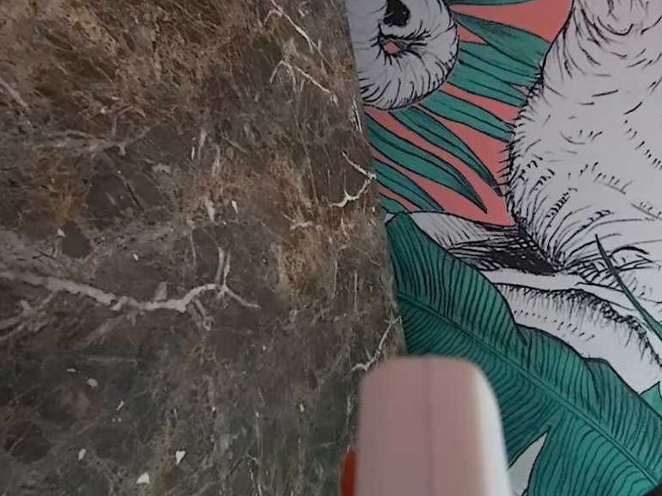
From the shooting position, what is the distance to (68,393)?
0.888ft

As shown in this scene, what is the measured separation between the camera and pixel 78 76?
1.015ft

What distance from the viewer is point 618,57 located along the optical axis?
0.70 meters

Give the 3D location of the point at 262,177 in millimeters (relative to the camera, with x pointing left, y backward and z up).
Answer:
(50, -467, 51)

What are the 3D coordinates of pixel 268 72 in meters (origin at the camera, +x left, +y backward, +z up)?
(0.049, -0.510, 0.139)

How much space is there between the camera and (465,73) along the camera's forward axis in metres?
0.78

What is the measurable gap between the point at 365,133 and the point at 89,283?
50.6cm

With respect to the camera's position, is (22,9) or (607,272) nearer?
(22,9)

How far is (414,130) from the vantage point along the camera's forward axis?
0.81 m

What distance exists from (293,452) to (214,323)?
12.6cm

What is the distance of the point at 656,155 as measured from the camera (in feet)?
2.28

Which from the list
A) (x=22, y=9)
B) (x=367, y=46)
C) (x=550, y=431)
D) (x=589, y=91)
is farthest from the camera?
(x=367, y=46)

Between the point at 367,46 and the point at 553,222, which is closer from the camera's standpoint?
the point at 553,222

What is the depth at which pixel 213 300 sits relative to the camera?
37.9cm

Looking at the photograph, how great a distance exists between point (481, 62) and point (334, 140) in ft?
0.88

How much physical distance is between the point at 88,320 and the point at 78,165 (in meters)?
0.07

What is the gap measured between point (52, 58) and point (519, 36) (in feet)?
2.03

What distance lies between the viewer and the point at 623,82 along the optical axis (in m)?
0.70

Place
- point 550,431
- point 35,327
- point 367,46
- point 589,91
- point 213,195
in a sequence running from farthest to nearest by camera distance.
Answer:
point 367,46, point 550,431, point 589,91, point 213,195, point 35,327

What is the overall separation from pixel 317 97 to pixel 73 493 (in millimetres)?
434

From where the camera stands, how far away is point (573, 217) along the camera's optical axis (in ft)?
2.42

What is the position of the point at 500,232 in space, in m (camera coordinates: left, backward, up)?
(-0.236, -0.775, 0.021)

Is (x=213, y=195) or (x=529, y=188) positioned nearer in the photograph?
(x=213, y=195)
